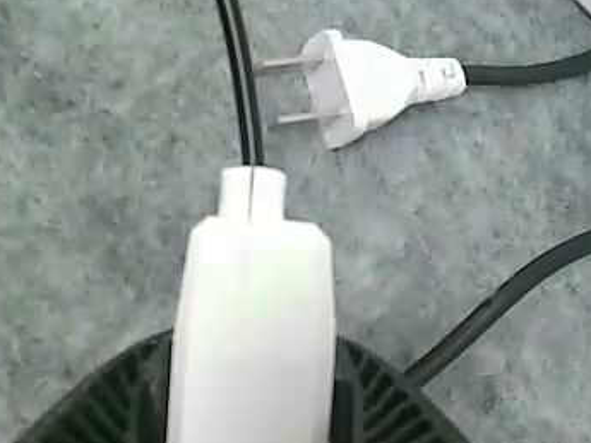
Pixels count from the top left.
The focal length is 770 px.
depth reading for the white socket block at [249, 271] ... 12.0 cm
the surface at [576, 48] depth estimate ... 22.3 cm
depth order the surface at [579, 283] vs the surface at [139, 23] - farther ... the surface at [579, 283]
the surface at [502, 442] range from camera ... 17.4 cm
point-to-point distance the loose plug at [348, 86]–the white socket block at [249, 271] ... 6.0 cm
